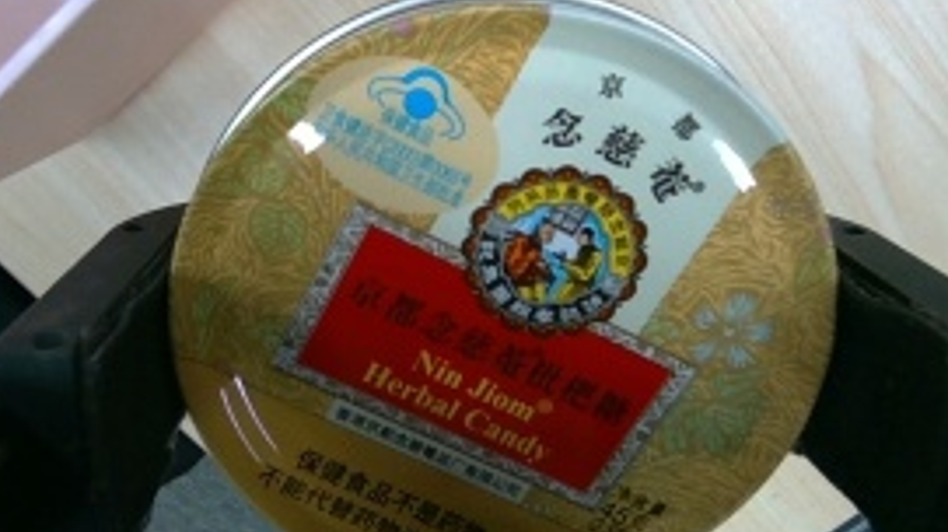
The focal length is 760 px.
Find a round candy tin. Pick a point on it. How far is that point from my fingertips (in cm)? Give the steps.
Where the fingertips would meet: at (471, 243), depth ≈ 11.2 cm
Round candy tin: at (501, 295), depth ≈ 6.9 cm
Ahead = object depth − fingertip depth = 6.9 − 11.2 = -4.3 cm
Right of the fingertips ≈ -0.1 cm
Down from the fingertips ≈ 0.2 cm
Total distance = √(ahead² + right² + down²) = √((-4.3)² + (-0.1)² + 0.2²) = 4.3 cm
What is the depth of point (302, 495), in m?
0.077
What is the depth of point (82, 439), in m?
0.062
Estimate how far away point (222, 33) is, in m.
0.238
